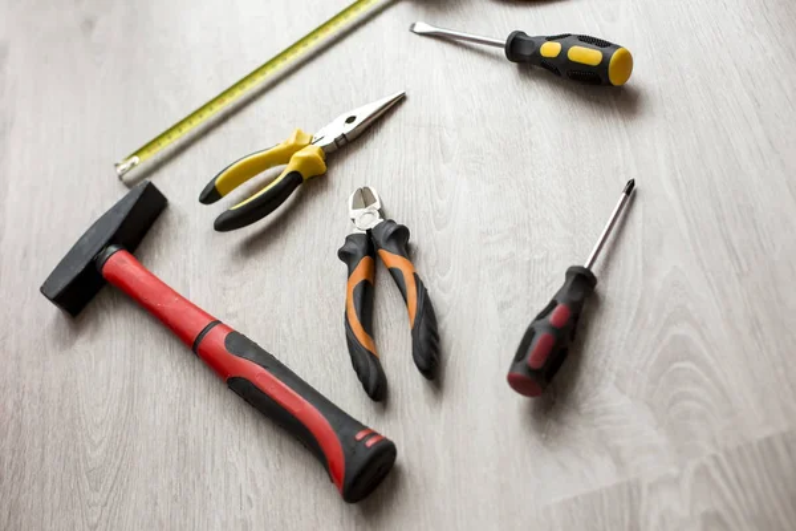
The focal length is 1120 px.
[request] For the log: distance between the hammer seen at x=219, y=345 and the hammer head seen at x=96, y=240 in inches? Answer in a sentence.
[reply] The actual distance between the hammer seen at x=219, y=345 and the hammer head seen at x=96, y=240 is close to 6.0 in.
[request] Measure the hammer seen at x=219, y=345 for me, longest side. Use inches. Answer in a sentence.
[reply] Taking its longest dimension, the hammer seen at x=219, y=345 measures about 10.2 in.
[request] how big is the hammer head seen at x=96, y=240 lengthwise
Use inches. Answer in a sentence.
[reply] Along its longest axis, the hammer head seen at x=96, y=240 measures 4.5 in.
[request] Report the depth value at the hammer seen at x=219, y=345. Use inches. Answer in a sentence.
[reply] Measured from the camera, the hammer seen at x=219, y=345 is 30.0 in away.
